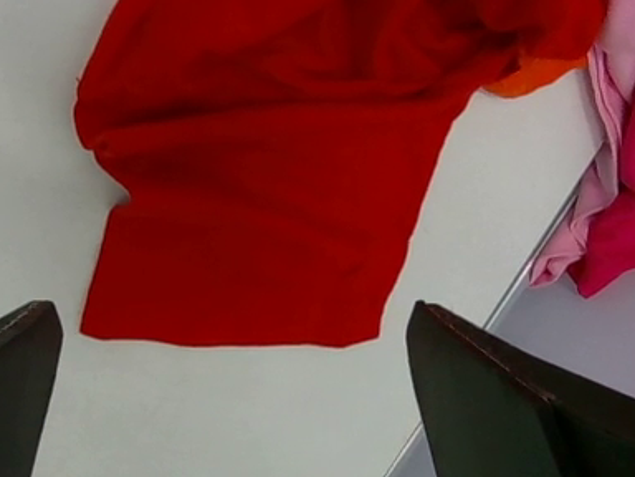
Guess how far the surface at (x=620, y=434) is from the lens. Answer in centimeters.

Somewhere near 7.7 cm.

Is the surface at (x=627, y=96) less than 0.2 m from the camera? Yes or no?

No.

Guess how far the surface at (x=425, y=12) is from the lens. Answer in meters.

0.282 m.

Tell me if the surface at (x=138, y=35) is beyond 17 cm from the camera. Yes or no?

Yes.

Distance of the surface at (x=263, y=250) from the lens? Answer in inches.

The camera is 11.8 in from the surface at (x=263, y=250).

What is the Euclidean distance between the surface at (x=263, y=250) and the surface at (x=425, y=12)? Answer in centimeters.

Best guess: 12.5 cm.

